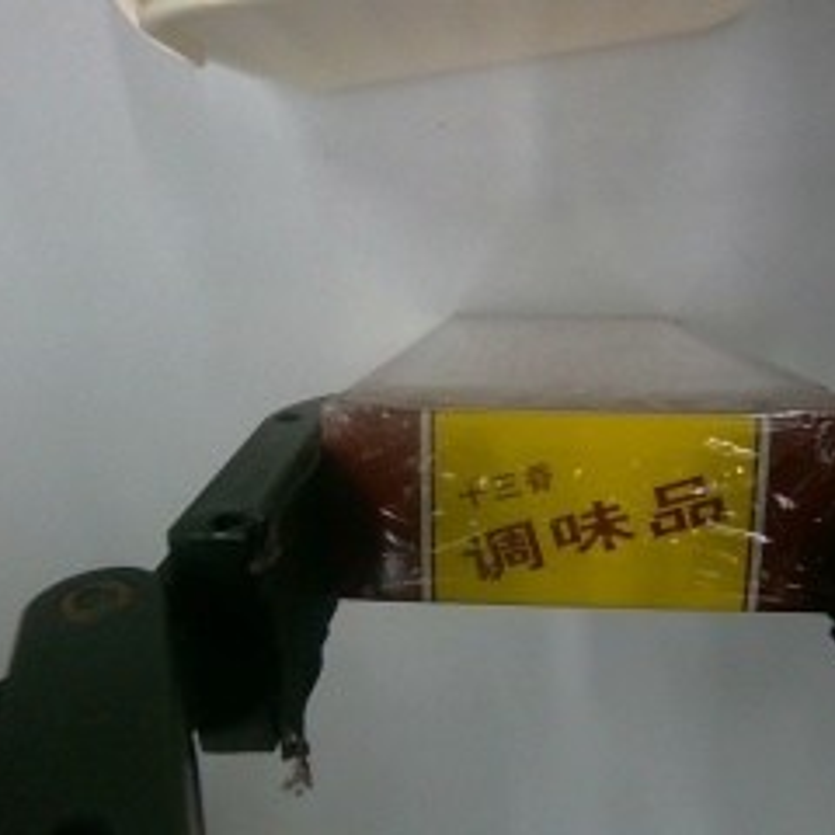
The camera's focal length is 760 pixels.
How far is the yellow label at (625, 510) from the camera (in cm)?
7.1
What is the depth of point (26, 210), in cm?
19.8
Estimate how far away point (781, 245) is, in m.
0.192
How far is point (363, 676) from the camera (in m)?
0.225
